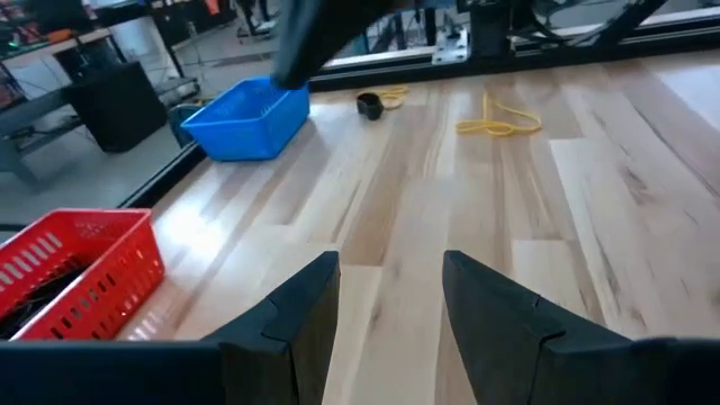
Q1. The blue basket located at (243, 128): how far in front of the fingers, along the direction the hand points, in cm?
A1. 31.1 cm

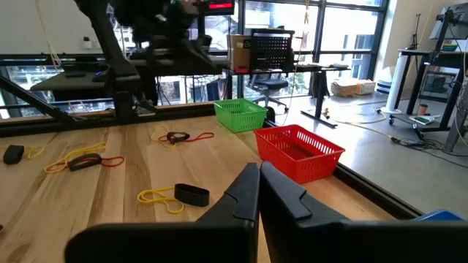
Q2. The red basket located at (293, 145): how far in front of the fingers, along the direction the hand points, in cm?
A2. 39.3 cm

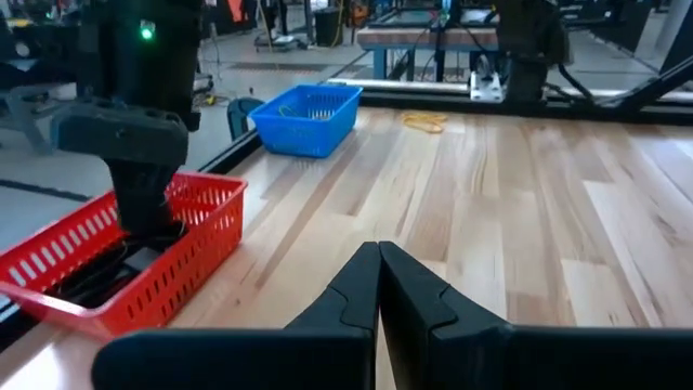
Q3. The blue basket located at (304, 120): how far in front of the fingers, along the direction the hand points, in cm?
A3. 33.7 cm

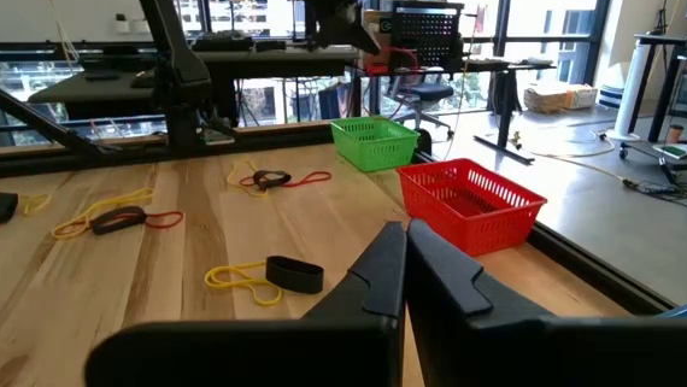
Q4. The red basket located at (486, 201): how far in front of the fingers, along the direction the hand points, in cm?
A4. 35.9 cm

